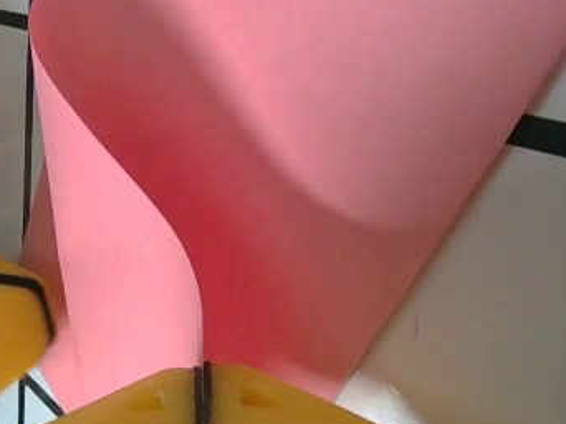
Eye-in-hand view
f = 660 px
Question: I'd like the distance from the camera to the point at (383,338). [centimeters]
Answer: 10.0 centimeters

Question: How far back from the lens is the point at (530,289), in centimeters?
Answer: 8.5 centimeters

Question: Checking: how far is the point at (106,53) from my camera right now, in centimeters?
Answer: 12.8 centimeters

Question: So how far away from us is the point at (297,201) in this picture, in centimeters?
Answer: 10.4 centimeters

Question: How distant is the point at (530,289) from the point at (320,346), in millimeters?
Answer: 34 millimeters

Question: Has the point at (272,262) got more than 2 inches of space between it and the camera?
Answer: Yes

